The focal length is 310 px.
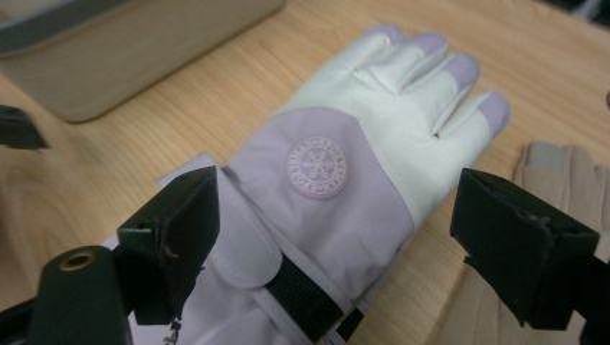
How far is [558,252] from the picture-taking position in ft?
0.20

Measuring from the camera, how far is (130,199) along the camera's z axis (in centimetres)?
21.6

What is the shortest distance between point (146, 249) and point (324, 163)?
0.294 ft

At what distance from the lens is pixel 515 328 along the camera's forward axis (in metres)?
0.17

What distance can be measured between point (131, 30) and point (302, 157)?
177 millimetres

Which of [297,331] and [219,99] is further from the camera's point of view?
[219,99]

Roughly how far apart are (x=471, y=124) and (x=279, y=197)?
0.11m

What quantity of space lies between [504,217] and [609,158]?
23.3 cm

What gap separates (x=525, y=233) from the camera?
6.8cm

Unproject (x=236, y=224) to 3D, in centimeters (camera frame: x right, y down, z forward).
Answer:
(-2.9, 2.3, 13.4)

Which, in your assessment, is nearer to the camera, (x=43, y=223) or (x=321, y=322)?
(x=321, y=322)

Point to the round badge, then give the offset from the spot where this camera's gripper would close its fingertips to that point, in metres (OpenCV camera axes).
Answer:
(317, 167), offset (-0.003, -0.009, 0.027)

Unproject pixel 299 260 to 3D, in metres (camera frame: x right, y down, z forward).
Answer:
(-0.002, 0.036, 0.127)

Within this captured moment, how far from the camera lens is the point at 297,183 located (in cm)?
13.7

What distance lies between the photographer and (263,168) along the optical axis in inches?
5.95

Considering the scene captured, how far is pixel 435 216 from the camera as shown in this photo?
206mm

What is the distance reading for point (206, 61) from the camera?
0.938 feet
